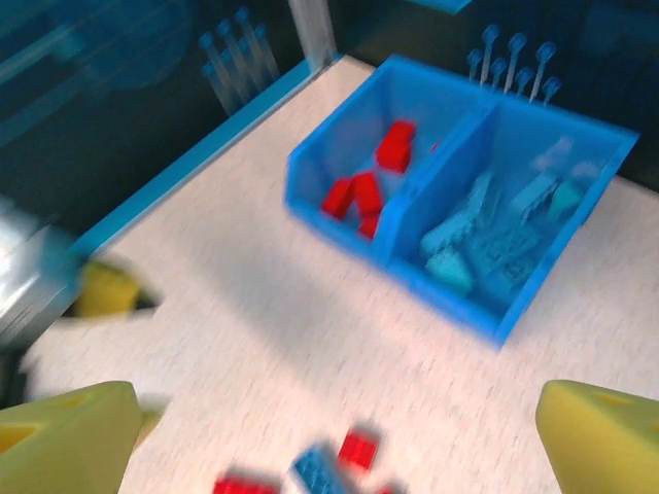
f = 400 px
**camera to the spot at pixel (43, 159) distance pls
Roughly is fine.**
I'd say 56 centimeters.

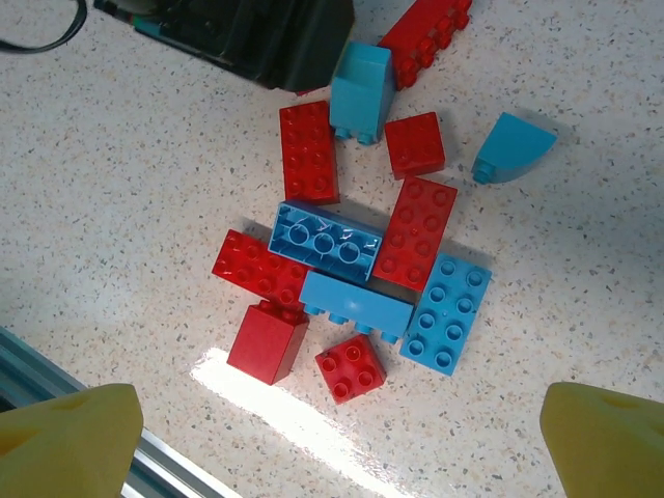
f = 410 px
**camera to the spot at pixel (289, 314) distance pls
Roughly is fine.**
I'd say 24 centimeters.

